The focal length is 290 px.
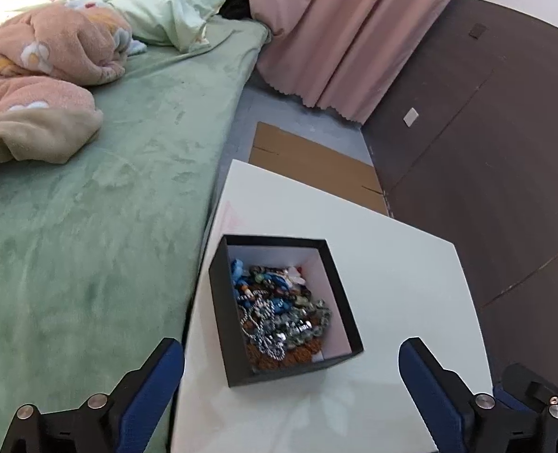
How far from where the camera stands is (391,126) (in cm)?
149.9

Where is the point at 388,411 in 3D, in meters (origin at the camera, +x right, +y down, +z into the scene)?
(0.116, 0.193, 0.246)

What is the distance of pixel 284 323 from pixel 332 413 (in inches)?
3.99

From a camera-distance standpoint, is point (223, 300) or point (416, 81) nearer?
point (223, 300)

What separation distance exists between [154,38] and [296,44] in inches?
40.70

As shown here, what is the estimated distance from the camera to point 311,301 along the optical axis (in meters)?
0.271

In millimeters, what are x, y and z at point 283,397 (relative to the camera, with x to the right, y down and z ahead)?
(3, 150, 224)

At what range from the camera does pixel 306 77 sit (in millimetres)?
1542

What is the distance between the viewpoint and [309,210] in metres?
0.397

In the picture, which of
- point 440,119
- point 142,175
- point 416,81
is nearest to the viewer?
point 142,175

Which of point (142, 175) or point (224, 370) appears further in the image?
point (142, 175)

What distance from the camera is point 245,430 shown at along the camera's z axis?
19.2 cm

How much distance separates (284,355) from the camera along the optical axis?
235 mm

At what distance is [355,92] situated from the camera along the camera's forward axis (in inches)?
62.43

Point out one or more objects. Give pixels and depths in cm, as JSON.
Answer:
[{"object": "dark wall panel", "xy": [523, 144], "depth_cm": 66.8}, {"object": "open black box", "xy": [337, 290], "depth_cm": 25.8}, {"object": "small white table", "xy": [405, 271], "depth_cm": 40.0}, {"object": "green sheet", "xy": [66, 224], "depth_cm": 24.1}]

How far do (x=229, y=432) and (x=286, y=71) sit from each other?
5.632 feet

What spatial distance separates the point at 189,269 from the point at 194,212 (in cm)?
7.5

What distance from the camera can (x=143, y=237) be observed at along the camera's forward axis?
0.899 ft
